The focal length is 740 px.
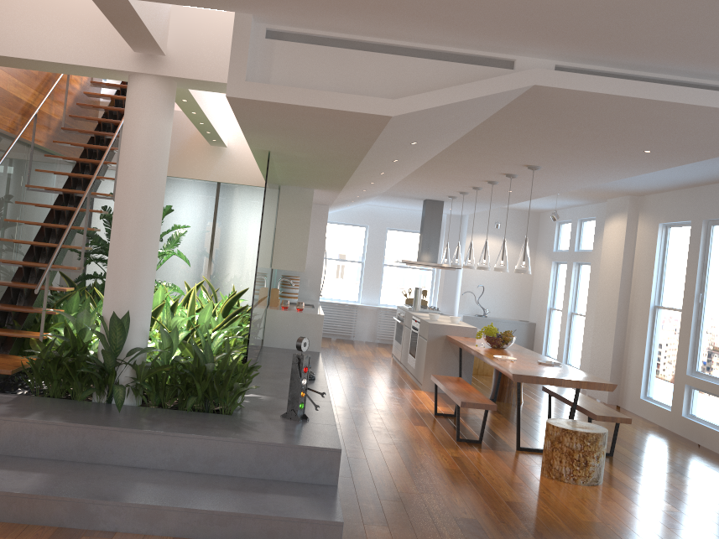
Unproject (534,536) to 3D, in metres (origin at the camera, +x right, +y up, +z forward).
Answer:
(1.02, -1.56, 4.40)

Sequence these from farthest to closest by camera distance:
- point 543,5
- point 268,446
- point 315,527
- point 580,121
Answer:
point 580,121
point 268,446
point 315,527
point 543,5

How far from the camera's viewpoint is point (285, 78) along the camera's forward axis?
3.98 meters

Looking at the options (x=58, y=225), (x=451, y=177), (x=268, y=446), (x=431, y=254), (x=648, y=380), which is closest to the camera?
(x=268, y=446)

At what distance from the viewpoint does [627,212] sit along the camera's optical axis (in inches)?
381

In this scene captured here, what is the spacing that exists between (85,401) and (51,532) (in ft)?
4.85

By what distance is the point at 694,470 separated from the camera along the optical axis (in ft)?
21.5

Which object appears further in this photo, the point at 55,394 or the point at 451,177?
the point at 451,177

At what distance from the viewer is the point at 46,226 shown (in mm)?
6357

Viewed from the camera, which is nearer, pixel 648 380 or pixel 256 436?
pixel 256 436

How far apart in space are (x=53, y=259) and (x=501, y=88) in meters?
3.38

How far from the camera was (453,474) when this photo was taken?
5522mm

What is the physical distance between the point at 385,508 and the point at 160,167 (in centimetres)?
266

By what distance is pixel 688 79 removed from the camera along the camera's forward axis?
13.7 feet

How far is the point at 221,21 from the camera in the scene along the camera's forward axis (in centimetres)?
492

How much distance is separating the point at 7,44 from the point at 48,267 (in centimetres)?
153

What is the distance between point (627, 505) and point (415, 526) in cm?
180

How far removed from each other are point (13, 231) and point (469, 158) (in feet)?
14.4

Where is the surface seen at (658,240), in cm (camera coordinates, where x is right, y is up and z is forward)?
(360, 35, 907)

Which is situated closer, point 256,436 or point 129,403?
point 256,436

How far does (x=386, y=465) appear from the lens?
556 cm

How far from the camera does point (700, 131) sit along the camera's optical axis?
4.66 metres

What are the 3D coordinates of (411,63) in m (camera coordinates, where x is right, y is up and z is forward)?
(0.28, 1.12, 4.04)
